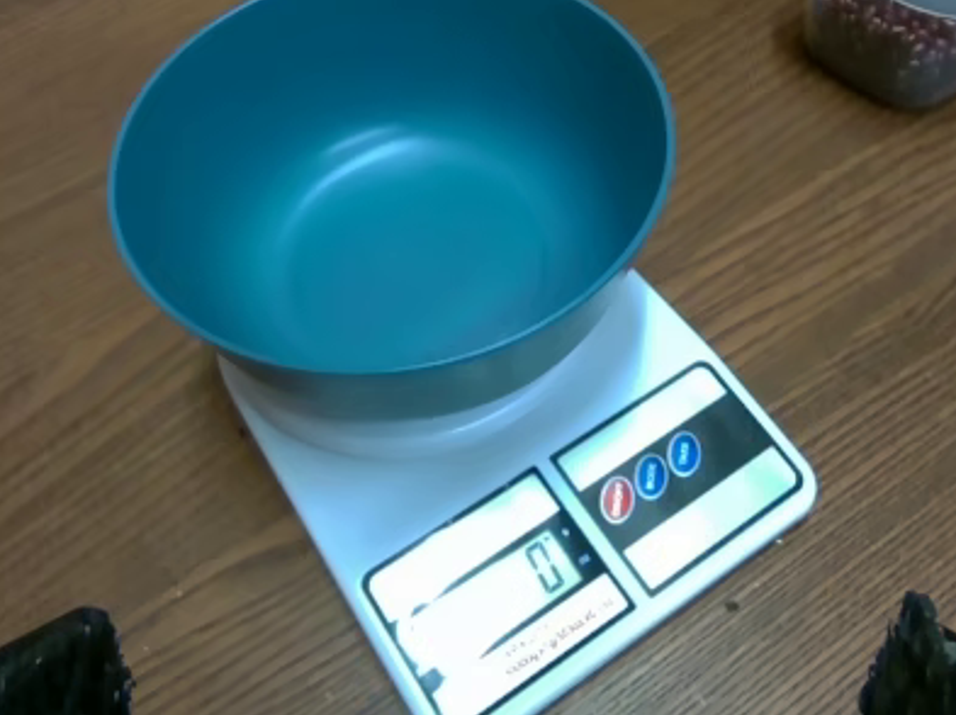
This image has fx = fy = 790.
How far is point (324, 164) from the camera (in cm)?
30.6
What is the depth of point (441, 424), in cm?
25.5
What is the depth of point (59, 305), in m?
0.337
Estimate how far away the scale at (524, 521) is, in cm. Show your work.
True size ~ 15.2 cm
Edge pixels: (330, 570), (709, 346)
Size in pixels = sqrt((709 - 330)**2 + (570 - 346)**2) = 440 px
Depth = focal length * true size / size in pixels = 790 * 15.2 / 440 = 27.3 cm
